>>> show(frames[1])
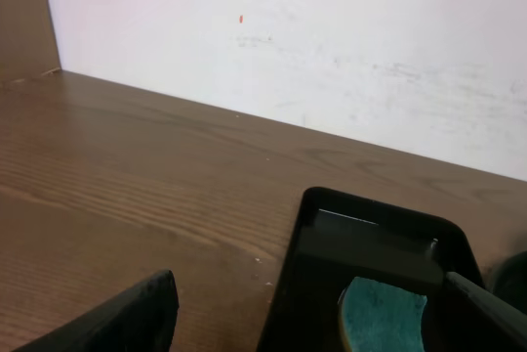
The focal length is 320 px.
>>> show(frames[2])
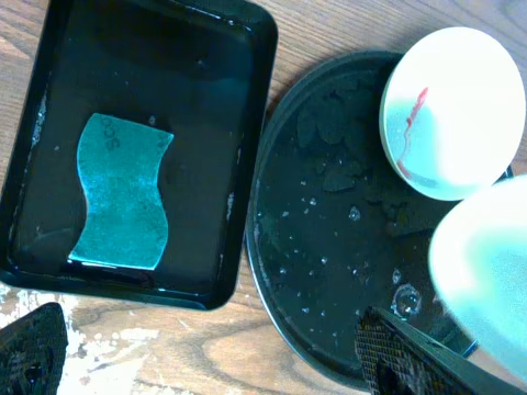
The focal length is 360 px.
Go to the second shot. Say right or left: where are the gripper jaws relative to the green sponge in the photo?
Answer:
right
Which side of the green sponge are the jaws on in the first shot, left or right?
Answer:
left
